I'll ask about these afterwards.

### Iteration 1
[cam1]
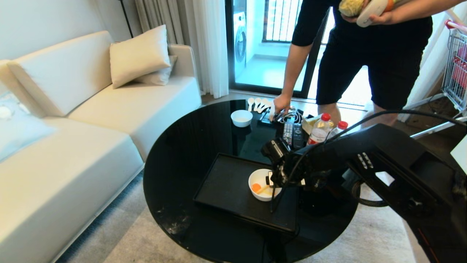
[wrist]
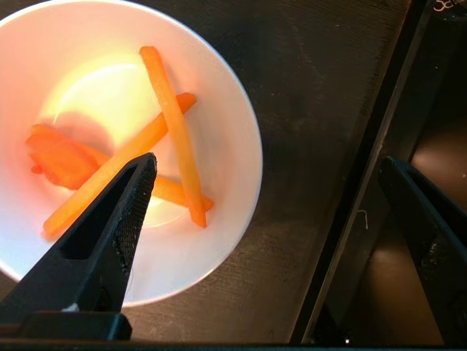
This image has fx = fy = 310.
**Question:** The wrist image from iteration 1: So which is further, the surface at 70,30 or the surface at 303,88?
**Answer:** The surface at 303,88

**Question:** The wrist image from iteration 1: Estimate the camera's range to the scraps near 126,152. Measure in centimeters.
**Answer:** About 14.6 centimetres


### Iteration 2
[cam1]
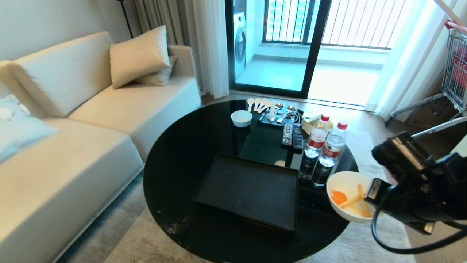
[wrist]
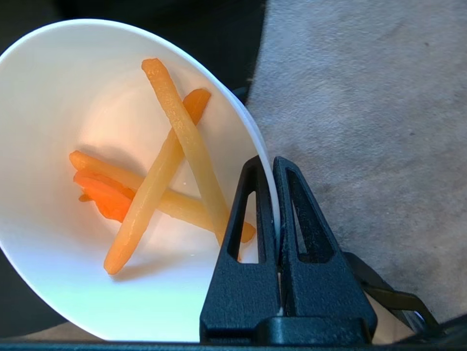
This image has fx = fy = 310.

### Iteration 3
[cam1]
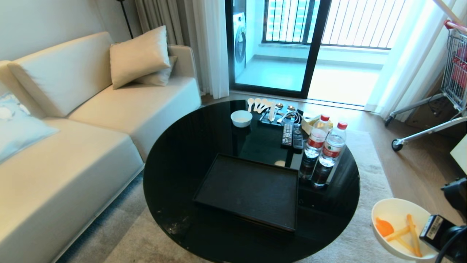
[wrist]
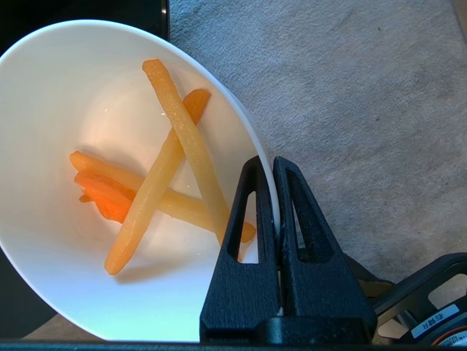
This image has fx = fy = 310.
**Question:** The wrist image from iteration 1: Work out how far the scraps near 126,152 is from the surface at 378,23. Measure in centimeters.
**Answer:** About 13.9 centimetres

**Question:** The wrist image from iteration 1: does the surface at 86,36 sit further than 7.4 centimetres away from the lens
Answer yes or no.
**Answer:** Yes

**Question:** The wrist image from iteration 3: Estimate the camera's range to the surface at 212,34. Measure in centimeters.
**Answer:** About 71.3 centimetres

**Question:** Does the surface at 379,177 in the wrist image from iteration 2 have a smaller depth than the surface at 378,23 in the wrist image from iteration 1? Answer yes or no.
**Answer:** No

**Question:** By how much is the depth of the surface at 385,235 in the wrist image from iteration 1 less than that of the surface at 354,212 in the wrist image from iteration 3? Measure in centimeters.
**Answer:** 58.9 centimetres

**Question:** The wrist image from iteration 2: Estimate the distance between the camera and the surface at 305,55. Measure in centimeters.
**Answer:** About 69.4 centimetres

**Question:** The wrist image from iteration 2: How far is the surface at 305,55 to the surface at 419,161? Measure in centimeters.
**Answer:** About 37.3 centimetres

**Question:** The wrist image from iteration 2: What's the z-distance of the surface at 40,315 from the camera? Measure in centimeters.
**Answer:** About 42.4 centimetres

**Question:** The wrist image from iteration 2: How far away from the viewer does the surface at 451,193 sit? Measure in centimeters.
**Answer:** About 73.8 centimetres

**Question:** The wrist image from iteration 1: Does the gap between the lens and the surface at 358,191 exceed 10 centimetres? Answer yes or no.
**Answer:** Yes

